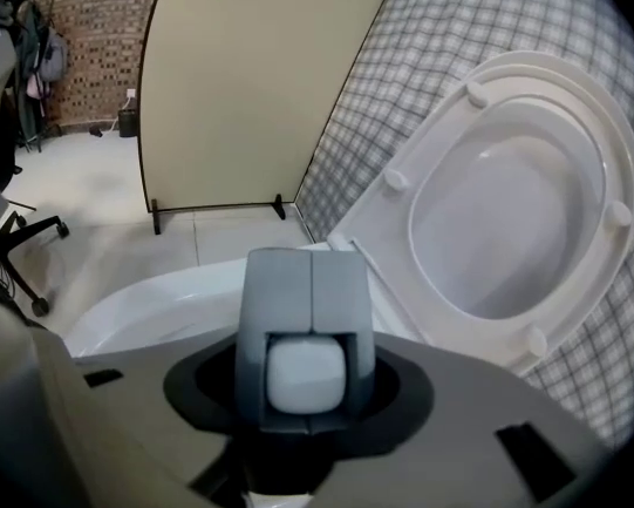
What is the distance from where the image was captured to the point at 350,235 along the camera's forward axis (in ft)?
1.118

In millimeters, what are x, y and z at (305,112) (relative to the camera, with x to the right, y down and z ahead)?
(-42, -691, 706)

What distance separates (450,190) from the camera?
246 mm

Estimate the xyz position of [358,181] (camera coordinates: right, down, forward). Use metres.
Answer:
(0.168, -0.286, 0.666)

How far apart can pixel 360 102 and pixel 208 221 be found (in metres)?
0.918

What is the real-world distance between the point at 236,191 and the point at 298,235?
0.425 meters

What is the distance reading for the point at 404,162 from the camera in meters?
0.246

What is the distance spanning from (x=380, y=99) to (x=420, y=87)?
0.176 meters

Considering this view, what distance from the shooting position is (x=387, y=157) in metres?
0.550

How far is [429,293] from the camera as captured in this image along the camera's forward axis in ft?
0.773

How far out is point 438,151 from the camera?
8.13 inches

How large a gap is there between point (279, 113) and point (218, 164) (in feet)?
1.229

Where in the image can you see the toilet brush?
[306,374]

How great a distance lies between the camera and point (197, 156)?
58.6 centimetres

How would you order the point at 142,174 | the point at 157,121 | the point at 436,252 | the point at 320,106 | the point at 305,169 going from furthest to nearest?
the point at 305,169 > the point at 320,106 > the point at 142,174 > the point at 157,121 > the point at 436,252

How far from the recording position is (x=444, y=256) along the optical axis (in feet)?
0.872

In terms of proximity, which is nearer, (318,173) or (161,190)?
(161,190)

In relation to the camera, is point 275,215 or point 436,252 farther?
point 275,215
